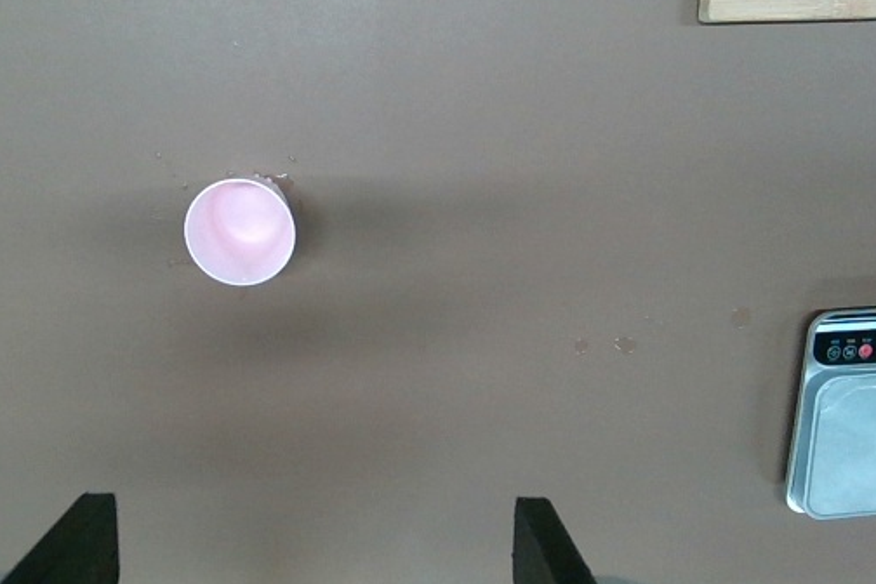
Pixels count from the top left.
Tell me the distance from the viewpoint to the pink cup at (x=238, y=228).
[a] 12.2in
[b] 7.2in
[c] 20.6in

[c]

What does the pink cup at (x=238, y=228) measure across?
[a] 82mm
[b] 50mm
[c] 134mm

[a]

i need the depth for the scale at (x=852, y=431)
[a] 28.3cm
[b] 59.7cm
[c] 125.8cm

[b]

